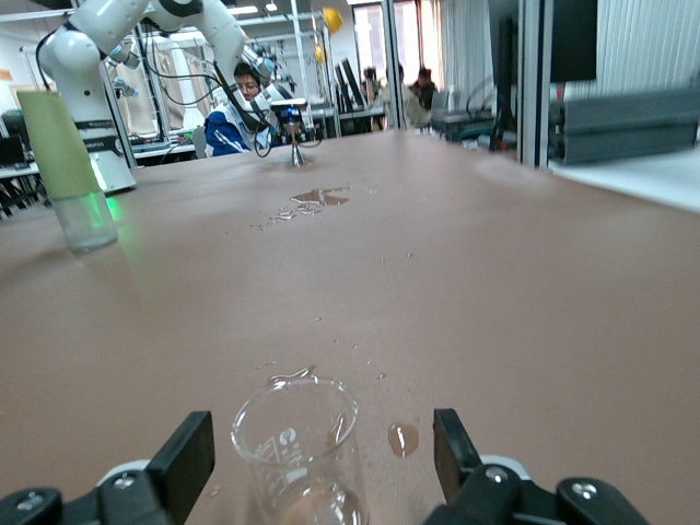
lateral gap from the jaws to the brown puddle seen at 401,432 (inches): 1.5 right
Gripper-view vertical move to the glassy cup seen at 292,434: down
the glassy cup seen at 292,434 axial distance ahead of gripper (inches): 2.9
fingers-to-brown puddle seen at 401,432 vertical offset, gripper frame (inches): 1.6 down
the glassy cup seen at 292,434 horizontal side vs hand: left
